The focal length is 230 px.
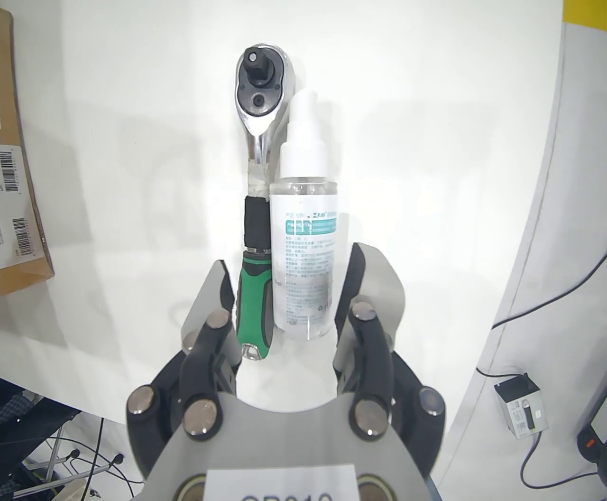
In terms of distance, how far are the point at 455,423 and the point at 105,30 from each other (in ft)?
4.184

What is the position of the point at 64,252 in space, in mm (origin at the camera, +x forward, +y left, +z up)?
(202, 212, -1)

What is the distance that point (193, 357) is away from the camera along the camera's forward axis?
0.074m

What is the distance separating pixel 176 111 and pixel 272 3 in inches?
3.52

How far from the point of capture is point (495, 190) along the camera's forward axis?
0.437ft

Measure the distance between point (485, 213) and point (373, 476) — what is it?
0.510 feet

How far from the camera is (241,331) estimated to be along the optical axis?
16.5 cm

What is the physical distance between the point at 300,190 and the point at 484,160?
0.382 ft

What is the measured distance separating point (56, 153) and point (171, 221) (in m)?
0.116

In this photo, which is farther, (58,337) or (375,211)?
(58,337)

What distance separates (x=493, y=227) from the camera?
0.139 meters

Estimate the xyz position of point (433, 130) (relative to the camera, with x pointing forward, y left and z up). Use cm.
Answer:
(13.0, -8.3, 7.2)

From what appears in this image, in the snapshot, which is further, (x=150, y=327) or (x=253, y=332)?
(x=150, y=327)

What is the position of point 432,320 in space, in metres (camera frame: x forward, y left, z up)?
(0.164, -0.101, -0.051)

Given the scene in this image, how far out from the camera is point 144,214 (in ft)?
0.583

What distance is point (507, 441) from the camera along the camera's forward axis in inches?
31.52

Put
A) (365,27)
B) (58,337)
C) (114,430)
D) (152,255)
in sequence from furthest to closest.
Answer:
(114,430), (58,337), (152,255), (365,27)

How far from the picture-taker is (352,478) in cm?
4.7

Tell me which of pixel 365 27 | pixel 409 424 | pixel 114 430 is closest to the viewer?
pixel 409 424

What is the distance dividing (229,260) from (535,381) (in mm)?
1140

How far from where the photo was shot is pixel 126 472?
1094 mm

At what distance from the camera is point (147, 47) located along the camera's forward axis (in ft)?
0.460

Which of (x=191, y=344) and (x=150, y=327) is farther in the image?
(x=150, y=327)
